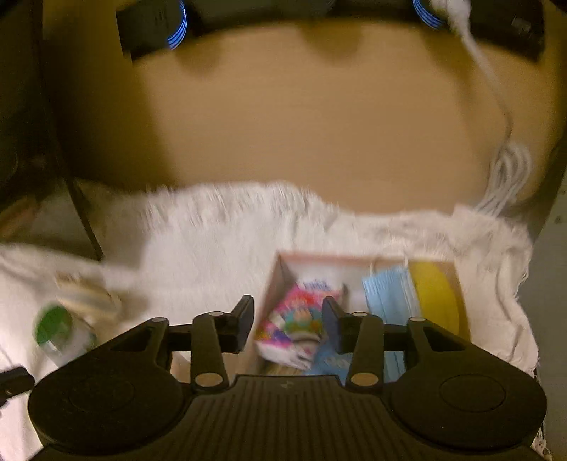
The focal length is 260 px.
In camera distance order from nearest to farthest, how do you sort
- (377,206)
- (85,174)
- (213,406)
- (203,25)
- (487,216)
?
(213,406), (203,25), (487,216), (377,206), (85,174)

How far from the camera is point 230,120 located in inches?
11.55

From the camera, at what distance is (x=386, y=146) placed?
282 mm

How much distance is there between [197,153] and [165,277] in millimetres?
175

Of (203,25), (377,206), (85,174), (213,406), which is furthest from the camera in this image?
(85,174)

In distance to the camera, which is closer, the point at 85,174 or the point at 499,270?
the point at 499,270

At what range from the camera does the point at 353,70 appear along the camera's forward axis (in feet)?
0.761

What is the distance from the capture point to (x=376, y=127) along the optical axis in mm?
270

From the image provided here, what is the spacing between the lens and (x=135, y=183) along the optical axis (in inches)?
14.74

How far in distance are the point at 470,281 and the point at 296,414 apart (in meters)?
0.306

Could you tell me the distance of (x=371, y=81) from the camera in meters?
0.235

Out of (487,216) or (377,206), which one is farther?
(377,206)

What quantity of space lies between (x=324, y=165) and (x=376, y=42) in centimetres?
16.3

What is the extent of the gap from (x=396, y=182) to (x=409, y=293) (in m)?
0.182

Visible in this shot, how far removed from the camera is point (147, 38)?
8.32 inches

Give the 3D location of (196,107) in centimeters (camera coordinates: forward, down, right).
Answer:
(28.6, -16.6, -11.7)

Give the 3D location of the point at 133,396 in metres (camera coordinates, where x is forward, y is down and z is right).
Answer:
(0.044, 0.035, -0.035)

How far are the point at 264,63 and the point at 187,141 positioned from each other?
147 mm

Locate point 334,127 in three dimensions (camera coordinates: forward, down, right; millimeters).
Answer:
(280, -130, 51)

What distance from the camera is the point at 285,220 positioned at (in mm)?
323

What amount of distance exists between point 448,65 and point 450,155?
11.3cm

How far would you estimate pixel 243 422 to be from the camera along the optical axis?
43 mm

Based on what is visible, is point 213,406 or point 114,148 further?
point 114,148
